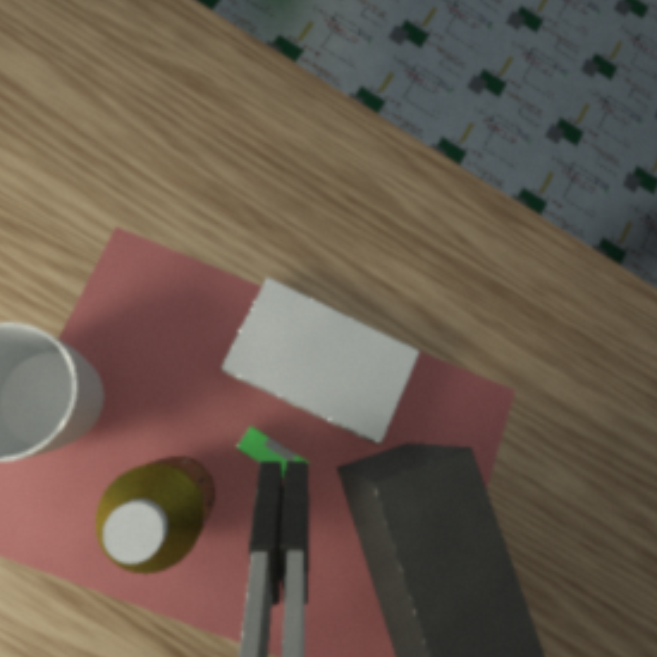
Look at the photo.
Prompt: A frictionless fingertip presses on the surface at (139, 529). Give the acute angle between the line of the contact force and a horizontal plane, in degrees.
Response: 90

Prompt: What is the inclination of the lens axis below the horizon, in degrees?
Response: 75

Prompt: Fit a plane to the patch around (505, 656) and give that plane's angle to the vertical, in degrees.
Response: 90

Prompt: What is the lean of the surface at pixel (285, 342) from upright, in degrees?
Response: 90

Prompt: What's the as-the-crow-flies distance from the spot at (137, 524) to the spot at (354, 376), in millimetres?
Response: 209

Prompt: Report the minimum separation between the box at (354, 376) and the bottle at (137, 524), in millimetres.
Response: 76

